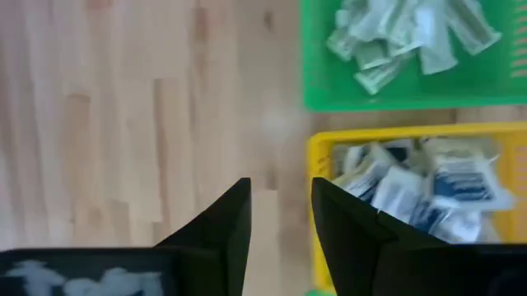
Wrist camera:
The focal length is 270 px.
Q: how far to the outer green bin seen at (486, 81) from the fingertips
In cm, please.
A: approximately 18.4 centimeters
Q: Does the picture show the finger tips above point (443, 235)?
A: yes
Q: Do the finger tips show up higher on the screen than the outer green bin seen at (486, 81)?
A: no
